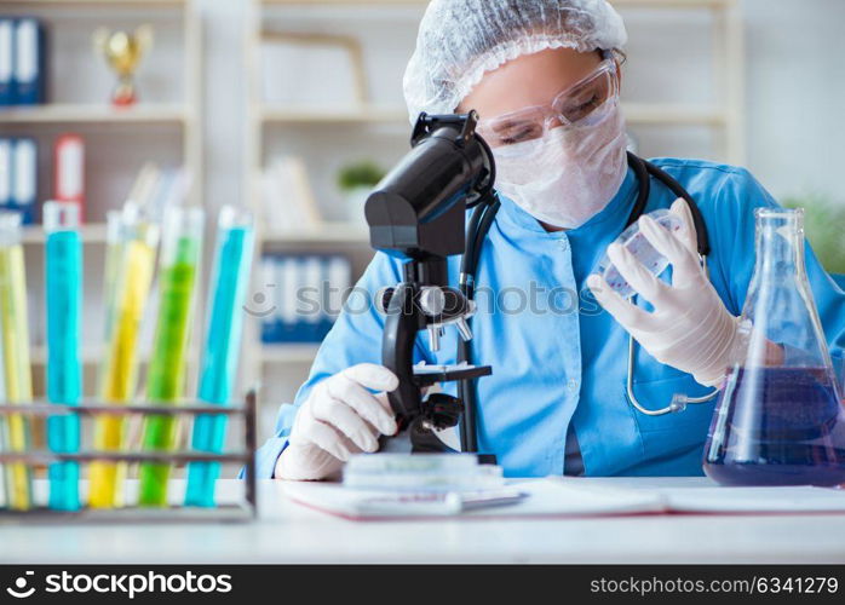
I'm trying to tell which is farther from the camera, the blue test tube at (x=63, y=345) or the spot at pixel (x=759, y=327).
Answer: the spot at pixel (x=759, y=327)
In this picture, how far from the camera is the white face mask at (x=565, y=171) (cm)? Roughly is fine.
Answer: ~155 cm
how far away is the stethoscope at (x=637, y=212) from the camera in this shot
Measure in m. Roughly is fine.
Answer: ~1.59 m
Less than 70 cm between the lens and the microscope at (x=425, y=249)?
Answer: no
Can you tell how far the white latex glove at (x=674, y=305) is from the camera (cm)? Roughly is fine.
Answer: ~129 cm
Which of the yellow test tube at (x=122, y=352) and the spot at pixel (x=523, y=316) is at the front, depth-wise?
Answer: the yellow test tube at (x=122, y=352)
